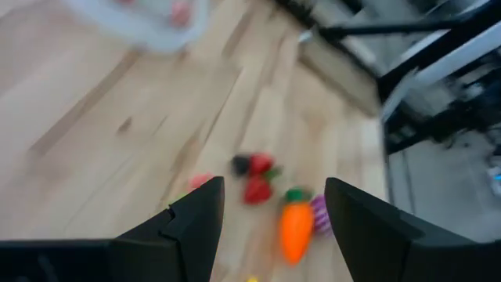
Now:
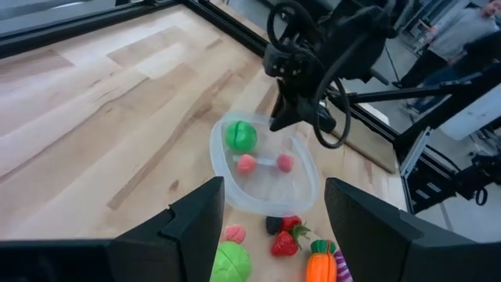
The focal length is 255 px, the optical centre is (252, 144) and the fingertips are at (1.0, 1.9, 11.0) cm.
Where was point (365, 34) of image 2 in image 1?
out of view
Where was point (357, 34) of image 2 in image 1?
out of view
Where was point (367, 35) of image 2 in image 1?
out of view
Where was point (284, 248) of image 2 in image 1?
[257, 195]
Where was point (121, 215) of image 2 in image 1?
[53, 159]
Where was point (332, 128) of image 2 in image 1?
[317, 68]
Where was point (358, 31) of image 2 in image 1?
out of view
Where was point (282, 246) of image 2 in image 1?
[255, 193]
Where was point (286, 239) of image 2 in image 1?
[260, 184]
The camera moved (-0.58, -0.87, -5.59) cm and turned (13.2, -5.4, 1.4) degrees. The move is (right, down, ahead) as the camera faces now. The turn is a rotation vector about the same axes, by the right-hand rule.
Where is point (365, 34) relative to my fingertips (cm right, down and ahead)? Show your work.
In image 1: out of view, so can't triangulate
Estimated depth ~ 29.2 cm
Right of the camera ~ 13.1 cm
Down from the camera ~ -12.8 cm
From the fingertips = (right, down, depth) - fingertips = (13.1, -12.8, 29.2) - (1.0, 1.9, 11.0) = (12.1, -14.7, 18.2) cm
Between the fingers? no
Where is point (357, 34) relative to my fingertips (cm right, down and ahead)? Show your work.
In image 1: out of view, so can't triangulate
Estimated depth ~ 29.4 cm
Right of the camera ~ 12.2 cm
Down from the camera ~ -12.8 cm
From the fingertips = (right, down, depth) - fingertips = (12.2, -12.8, 29.4) - (1.0, 1.9, 11.0) = (11.2, -14.7, 18.4) cm
Between the fingers? no
